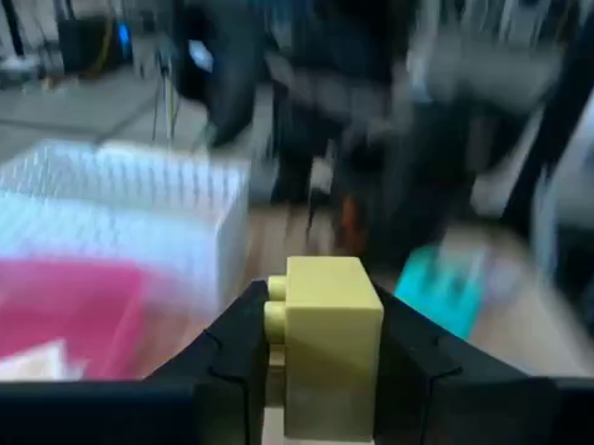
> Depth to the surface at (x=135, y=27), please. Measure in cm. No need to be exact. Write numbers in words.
four hundred thirty-three centimetres
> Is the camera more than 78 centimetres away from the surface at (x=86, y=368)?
no
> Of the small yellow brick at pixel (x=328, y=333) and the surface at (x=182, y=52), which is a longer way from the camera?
the surface at (x=182, y=52)
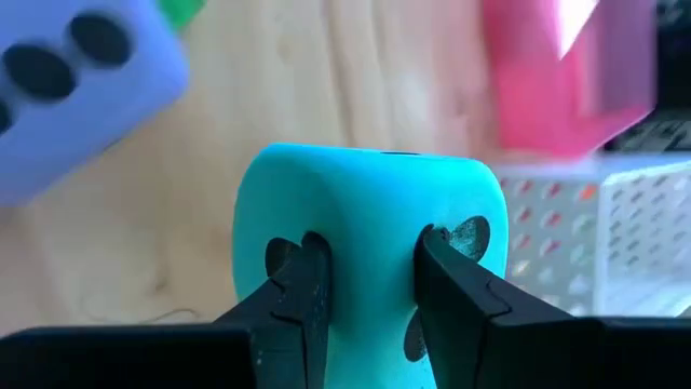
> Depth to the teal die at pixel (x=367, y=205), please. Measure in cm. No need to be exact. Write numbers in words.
nine centimetres
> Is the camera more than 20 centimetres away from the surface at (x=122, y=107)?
no
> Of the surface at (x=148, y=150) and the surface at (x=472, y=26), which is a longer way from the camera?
the surface at (x=472, y=26)
